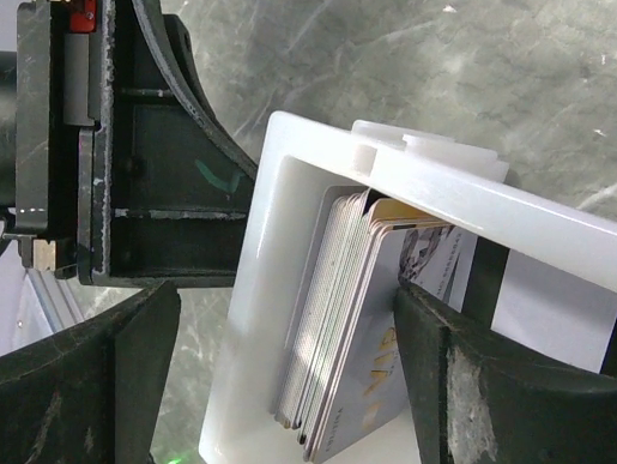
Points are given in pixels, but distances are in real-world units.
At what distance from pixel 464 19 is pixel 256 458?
6.58 inches

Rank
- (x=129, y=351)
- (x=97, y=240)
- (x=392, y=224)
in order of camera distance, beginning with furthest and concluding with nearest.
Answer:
(x=97, y=240), (x=392, y=224), (x=129, y=351)

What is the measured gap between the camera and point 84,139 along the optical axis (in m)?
0.14

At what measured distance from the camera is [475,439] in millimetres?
77

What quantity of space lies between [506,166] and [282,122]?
0.267 feet

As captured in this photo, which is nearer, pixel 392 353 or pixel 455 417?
pixel 455 417

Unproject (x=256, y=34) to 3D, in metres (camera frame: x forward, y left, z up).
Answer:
(0.248, 0.027, 0.104)

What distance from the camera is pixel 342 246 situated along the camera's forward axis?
133 mm

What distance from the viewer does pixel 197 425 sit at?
12.14 inches

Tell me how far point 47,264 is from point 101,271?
0.051ft

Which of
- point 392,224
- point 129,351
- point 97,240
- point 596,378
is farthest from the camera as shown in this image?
point 97,240

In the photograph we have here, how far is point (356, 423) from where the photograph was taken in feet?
0.51

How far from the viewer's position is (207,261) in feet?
0.53

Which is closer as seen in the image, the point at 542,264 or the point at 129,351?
the point at 129,351

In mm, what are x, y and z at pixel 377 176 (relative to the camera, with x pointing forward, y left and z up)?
(108, -16, 13)

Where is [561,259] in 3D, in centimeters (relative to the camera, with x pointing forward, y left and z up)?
(8.2, -4.4, -0.5)

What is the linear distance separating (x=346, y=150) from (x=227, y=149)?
0.190ft

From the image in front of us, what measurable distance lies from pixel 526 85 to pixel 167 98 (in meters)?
0.12

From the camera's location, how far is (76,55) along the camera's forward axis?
143 millimetres

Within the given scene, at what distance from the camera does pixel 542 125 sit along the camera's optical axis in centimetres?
15.4

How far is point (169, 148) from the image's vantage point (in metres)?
0.16

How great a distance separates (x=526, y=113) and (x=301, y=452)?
135 millimetres
